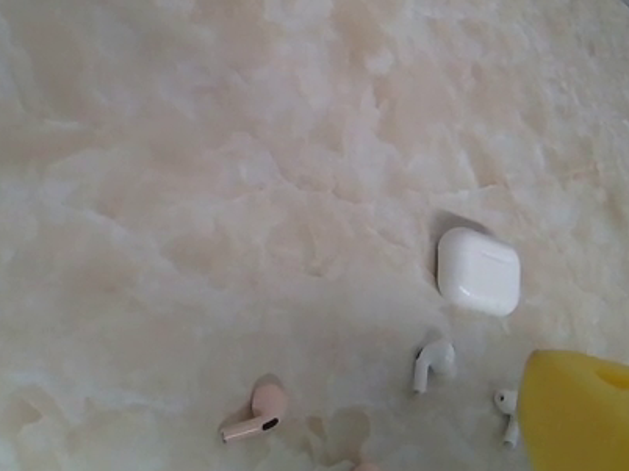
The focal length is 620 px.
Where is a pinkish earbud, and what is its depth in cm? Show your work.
Position in the image: (268, 396)
Endpoints: (240, 438), (281, 388)
Apparent span = sqrt((281 - 240)^2 + (438 - 388)^2) = 65 px
Actual span ≈ 2.7 cm
Depth = focal length * actual span / apparent span = 620 * 2.7 / 65 = 25.8 cm
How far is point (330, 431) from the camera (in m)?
0.286
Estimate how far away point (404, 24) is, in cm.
38.5
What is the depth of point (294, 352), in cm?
28.5
